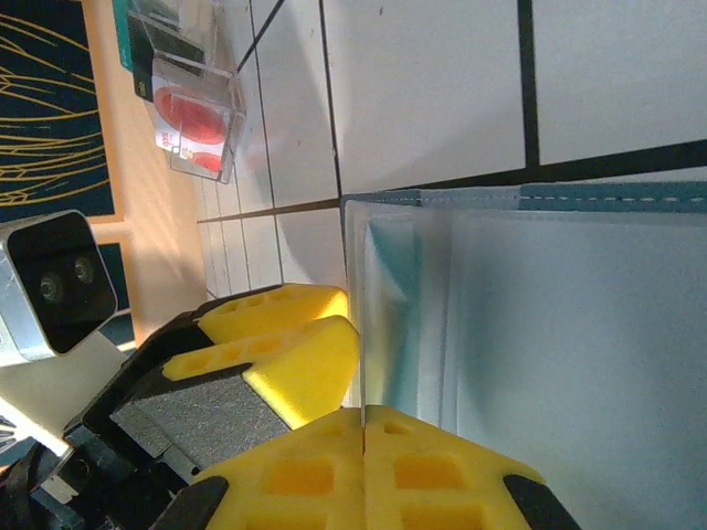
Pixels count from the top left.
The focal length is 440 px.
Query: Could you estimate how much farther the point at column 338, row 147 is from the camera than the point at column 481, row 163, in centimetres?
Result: The point at column 338, row 147 is farther by 7.0 cm.
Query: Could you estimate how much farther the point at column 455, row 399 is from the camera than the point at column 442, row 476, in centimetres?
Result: The point at column 455, row 399 is farther by 4.3 cm.
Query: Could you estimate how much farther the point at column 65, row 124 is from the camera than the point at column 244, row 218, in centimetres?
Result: The point at column 65, row 124 is farther by 27.7 cm.
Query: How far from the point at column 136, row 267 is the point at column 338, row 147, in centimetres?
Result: roughly 61.0 cm
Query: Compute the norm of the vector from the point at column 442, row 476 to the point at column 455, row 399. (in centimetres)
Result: I'd say 4.4 cm.
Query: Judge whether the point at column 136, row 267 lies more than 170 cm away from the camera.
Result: No.
